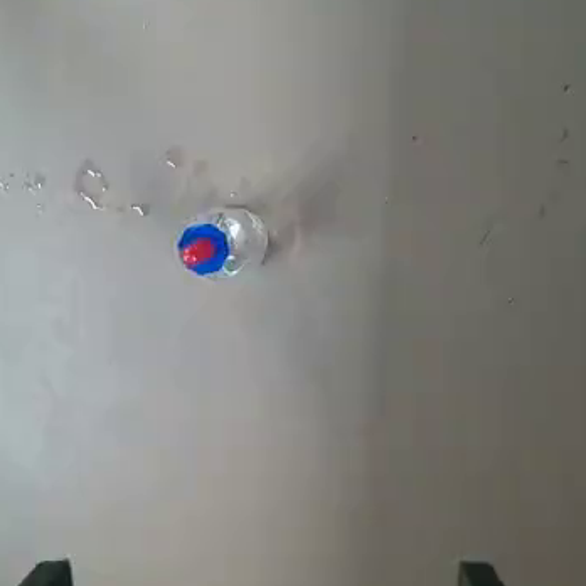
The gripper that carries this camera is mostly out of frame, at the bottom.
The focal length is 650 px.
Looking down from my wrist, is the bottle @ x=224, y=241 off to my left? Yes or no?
yes
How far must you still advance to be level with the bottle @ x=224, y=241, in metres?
Around 0.313m forward.
